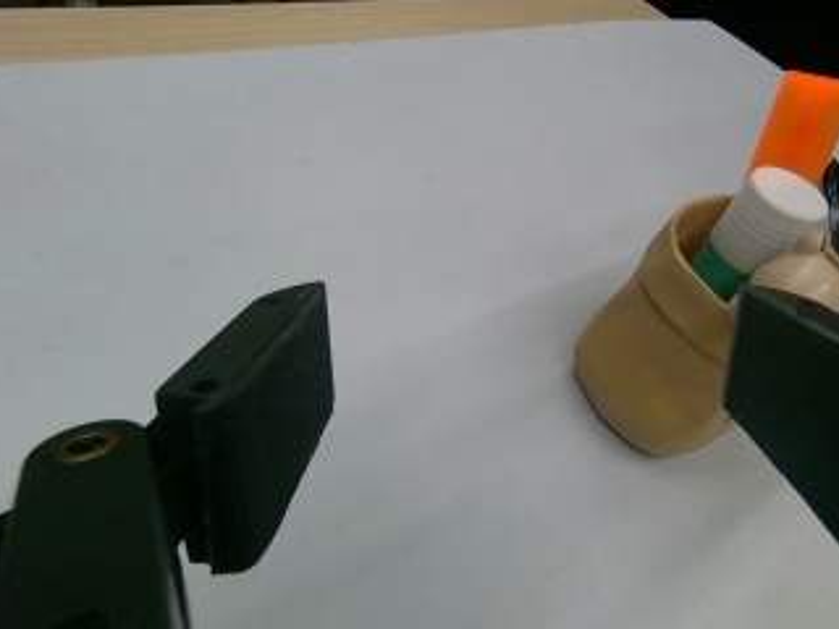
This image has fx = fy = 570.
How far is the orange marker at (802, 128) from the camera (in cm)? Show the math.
Physical size ≈ 2.5 cm
Endpoints: (768, 115), (836, 141)
Apparent size = √((836 - 768)² + (141 - 115)²) = 73 px
Distance = focal length × physical size / apparent size = 570 × 2.5 / 73 = 19.5 cm
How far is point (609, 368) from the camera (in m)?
0.220
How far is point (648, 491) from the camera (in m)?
0.220
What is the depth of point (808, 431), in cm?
8.7
